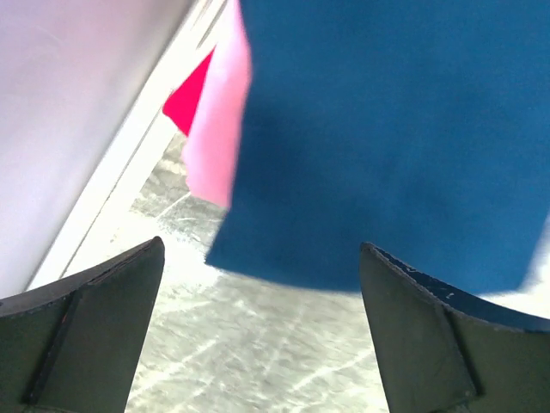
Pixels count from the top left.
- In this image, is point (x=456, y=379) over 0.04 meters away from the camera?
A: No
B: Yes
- B
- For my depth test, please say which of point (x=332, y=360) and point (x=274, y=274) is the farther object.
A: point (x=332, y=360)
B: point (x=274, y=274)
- A
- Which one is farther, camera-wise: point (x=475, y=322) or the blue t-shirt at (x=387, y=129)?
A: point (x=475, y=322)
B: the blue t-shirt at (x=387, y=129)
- B
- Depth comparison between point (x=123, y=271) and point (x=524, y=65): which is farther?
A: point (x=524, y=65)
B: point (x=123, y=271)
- A
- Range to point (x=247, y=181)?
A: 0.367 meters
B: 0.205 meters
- B
